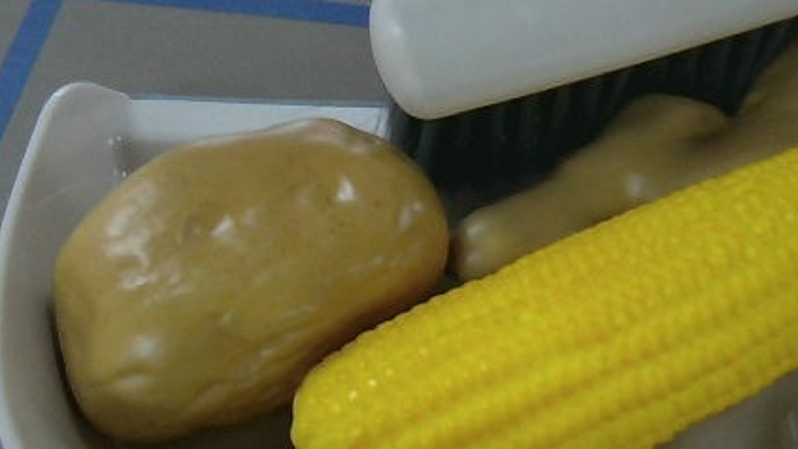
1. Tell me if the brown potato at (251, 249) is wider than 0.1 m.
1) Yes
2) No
2
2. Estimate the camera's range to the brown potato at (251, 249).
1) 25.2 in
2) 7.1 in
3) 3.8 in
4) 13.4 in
2
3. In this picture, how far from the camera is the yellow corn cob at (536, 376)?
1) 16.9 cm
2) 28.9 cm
1
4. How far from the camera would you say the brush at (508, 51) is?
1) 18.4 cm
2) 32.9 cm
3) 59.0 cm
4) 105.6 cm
1
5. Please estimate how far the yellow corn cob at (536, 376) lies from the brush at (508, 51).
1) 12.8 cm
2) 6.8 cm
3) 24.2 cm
2
